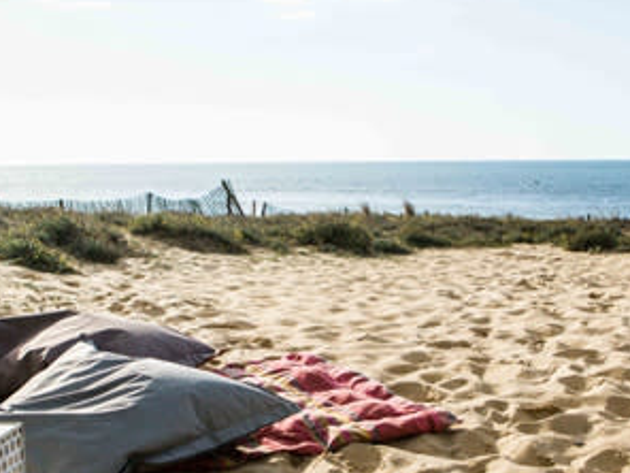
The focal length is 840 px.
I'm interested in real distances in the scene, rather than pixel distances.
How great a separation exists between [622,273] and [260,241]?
16.8 ft

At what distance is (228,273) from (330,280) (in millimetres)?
1210

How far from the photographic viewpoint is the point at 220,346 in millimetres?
5040

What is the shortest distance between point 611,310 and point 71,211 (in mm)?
8772

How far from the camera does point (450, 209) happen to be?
153 feet

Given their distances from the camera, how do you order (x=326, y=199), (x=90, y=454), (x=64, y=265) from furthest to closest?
(x=326, y=199)
(x=64, y=265)
(x=90, y=454)

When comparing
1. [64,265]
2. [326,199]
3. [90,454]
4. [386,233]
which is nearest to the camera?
[90,454]

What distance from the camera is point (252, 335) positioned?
17.5 feet

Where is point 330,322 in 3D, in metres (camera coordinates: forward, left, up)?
(5.69, -0.12, -0.58)

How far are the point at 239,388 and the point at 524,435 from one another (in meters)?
1.13

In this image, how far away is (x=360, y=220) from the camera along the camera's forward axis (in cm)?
1477

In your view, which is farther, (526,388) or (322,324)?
(322,324)

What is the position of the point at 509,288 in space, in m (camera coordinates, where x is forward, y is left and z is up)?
(7.41, -1.76, -0.47)

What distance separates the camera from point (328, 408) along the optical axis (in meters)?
3.52

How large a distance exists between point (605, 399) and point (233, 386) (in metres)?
1.65

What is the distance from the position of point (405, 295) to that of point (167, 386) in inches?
164

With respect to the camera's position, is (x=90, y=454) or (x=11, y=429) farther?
(x=90, y=454)

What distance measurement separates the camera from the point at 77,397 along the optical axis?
3.12m

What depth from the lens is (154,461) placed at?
9.49 feet

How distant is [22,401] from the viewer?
3.10 metres

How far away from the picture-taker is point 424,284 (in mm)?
7875

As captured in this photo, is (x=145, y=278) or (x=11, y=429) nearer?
(x=11, y=429)

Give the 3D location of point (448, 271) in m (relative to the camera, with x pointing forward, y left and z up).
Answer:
(9.13, -1.47, -0.39)
